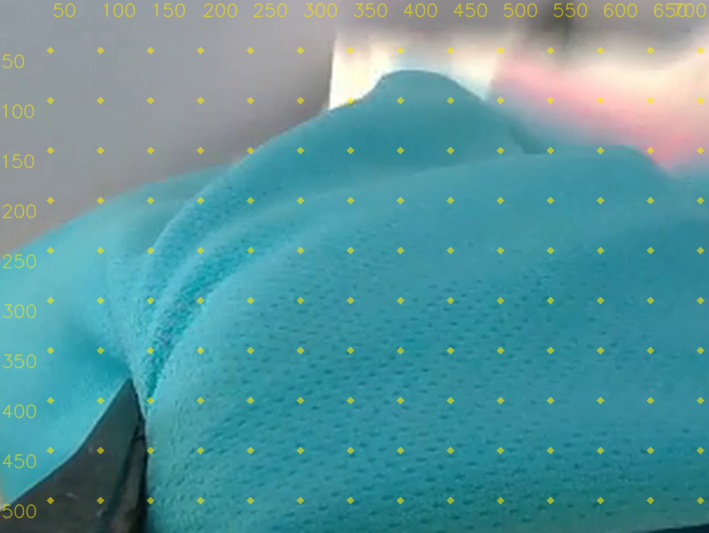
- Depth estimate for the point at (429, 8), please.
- The depth is 433mm.
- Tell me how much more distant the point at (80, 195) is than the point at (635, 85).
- 79mm behind.
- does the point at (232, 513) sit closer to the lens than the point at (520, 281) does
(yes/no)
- Yes
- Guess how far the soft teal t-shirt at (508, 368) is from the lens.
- It's roughly 97mm from the lens.
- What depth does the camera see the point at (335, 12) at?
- It's 403mm away.
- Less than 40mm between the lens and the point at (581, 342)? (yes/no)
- No
